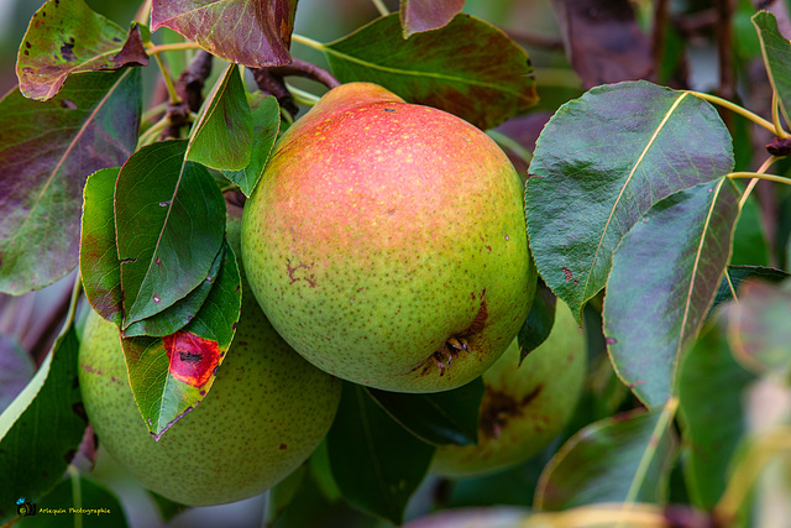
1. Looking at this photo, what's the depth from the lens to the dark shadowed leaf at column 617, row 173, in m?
Approx. 0.308 m
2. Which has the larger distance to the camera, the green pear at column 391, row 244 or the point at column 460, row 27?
The point at column 460, row 27
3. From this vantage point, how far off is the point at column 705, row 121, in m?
Approx. 0.316 m
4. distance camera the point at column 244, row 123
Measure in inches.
Approx. 12.6 in
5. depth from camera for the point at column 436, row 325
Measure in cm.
Approx. 29.8 cm
